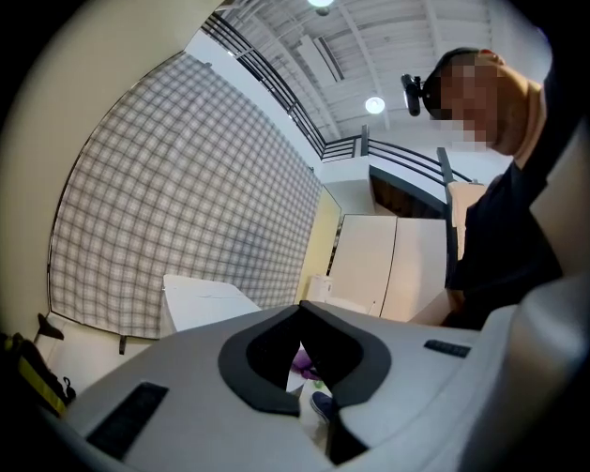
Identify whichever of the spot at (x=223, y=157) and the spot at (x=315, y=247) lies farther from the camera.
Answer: the spot at (x=315, y=247)
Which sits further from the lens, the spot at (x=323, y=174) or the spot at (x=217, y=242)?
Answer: the spot at (x=323, y=174)
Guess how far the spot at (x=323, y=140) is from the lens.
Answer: approx. 3.3 meters
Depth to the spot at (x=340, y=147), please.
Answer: approx. 3.1 meters
